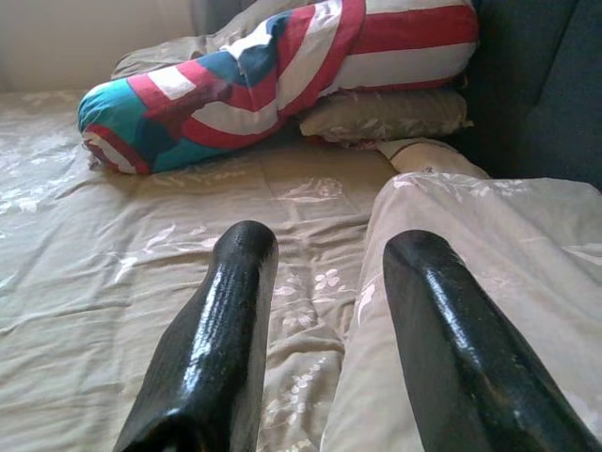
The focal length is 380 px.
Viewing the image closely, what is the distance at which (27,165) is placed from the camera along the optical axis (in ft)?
2.720

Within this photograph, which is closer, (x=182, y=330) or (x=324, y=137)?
(x=182, y=330)

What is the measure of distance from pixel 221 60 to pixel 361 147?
369 mm

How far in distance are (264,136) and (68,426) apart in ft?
2.081

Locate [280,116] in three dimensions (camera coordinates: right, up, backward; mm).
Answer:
(-55, 243, -829)

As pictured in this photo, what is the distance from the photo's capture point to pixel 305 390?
44.5 cm

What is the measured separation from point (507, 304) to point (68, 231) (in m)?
0.702

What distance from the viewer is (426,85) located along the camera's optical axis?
838mm

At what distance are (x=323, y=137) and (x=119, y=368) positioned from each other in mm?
624

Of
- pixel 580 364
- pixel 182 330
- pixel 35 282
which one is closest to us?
pixel 182 330

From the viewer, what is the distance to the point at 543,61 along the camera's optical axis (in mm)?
696

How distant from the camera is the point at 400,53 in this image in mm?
763

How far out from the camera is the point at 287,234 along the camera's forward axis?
2.253 ft

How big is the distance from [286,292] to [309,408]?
19.1 cm

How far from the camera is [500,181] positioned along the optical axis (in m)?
0.640

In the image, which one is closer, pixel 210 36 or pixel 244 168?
pixel 244 168

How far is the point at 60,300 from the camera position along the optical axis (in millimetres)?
546

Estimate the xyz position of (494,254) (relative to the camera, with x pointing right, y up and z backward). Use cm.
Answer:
(24.3, -3.6, -48.5)

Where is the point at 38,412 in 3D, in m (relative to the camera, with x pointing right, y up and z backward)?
(-0.302, -0.209, -0.421)

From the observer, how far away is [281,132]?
93.7cm

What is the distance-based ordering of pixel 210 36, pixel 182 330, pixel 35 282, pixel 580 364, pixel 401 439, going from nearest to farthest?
pixel 182 330, pixel 401 439, pixel 580 364, pixel 35 282, pixel 210 36

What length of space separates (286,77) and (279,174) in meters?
0.201
